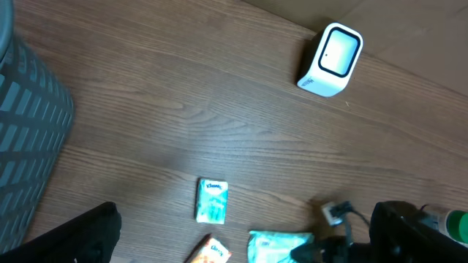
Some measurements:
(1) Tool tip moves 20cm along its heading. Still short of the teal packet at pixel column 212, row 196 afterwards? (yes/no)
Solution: yes
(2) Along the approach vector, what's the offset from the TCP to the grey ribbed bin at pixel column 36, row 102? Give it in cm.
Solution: 16.4cm
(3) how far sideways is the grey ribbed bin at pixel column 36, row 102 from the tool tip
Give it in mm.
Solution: left: 208mm
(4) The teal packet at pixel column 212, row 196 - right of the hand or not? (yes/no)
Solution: no
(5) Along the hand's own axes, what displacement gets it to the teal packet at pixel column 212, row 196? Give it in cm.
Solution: left: 4.0cm, down: 21.4cm, forward: 25.5cm
